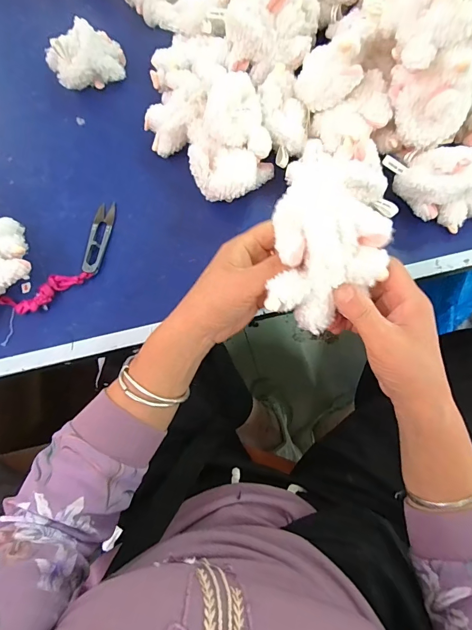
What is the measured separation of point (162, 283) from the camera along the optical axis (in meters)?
0.43

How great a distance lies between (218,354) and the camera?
661 millimetres

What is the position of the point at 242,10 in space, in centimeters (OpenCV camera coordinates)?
(0.8, -38.1, 46.0)

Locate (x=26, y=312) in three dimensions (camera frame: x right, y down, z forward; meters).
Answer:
(-0.238, -0.003, 0.417)

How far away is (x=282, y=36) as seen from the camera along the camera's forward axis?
0.48m

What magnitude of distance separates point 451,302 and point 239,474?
561 millimetres

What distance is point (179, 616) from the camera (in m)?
0.22

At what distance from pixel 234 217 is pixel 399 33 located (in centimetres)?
25.8

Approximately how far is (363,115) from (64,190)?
0.39 metres

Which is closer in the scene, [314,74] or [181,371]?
[181,371]

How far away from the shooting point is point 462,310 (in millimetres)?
783

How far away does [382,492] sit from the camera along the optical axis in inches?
17.21

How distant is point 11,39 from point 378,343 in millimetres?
732

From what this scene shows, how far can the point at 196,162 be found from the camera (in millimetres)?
418

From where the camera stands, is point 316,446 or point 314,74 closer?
point 314,74

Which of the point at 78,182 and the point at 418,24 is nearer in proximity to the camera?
the point at 418,24

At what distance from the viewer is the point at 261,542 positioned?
0.34 m

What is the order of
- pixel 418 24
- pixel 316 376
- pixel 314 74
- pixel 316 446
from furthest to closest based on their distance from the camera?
pixel 316 376, pixel 316 446, pixel 314 74, pixel 418 24

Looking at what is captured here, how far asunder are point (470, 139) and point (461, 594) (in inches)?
19.42

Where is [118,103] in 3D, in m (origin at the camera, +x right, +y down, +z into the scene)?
(-0.171, -0.308, 0.535)

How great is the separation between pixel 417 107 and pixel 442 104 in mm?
26

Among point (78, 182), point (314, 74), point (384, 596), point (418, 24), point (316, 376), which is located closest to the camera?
point (384, 596)

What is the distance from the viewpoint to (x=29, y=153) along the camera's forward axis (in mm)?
513
